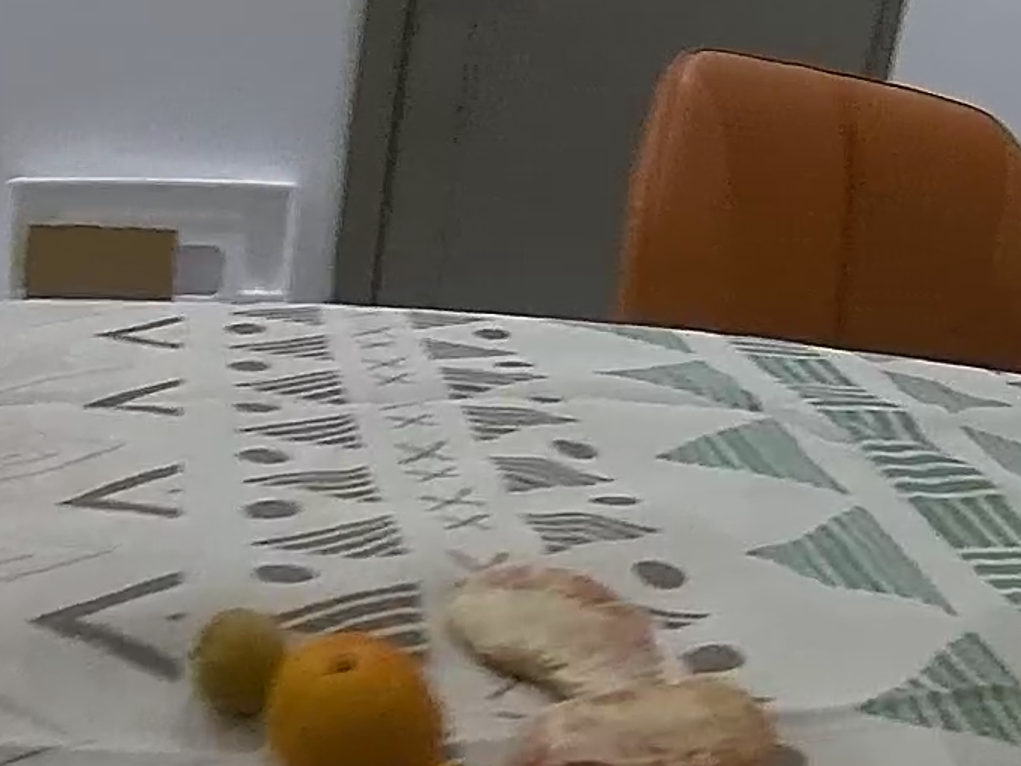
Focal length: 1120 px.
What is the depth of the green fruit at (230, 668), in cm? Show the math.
Actual span ≈ 2.8 cm
Edge pixels: (213, 714), (254, 610)
Span in the image = sqrt((254 - 213)^2 + (714 - 610)^2) = 112 px
Distance = focal length * actual span / span in the image = 1120 * 2.8 / 112 = 28.0 cm
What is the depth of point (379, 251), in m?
1.70
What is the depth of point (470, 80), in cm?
160.8
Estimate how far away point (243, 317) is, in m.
0.53
